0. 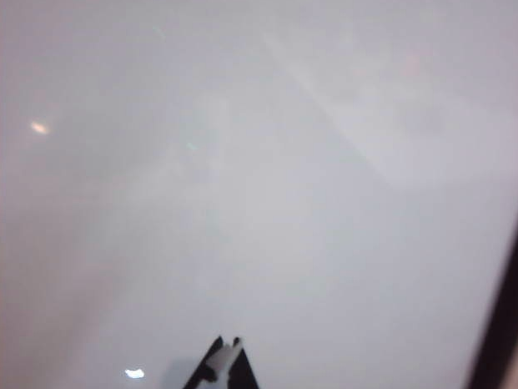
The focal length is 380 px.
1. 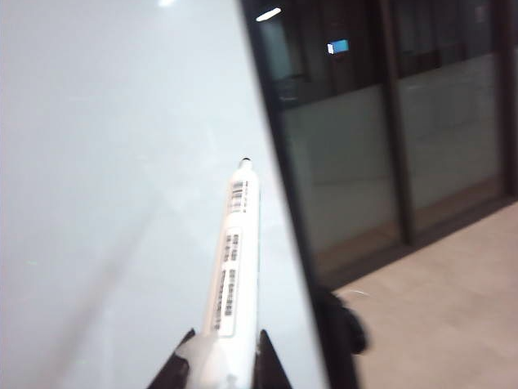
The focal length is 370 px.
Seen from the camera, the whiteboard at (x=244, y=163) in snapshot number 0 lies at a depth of 0.297 m.
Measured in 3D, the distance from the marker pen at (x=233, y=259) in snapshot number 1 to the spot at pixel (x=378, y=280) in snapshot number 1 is 2.459 m.
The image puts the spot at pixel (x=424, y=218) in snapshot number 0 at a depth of 0.329 m.
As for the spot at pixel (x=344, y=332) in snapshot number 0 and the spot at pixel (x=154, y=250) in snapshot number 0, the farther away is the spot at pixel (x=344, y=332) in snapshot number 0.
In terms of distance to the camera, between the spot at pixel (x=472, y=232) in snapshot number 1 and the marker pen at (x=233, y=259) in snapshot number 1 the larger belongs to the spot at pixel (x=472, y=232) in snapshot number 1.
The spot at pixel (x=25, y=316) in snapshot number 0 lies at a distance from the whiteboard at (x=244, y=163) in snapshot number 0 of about 0.248 m.
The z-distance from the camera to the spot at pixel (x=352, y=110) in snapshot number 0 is 0.284 m.
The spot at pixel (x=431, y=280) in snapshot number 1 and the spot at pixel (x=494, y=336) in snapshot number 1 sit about 0.537 m from each other.
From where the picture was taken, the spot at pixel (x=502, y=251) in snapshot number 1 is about 2.374 m away.
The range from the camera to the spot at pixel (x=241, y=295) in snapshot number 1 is 0.106 m.
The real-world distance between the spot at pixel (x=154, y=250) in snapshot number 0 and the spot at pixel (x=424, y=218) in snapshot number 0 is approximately 0.235 m.
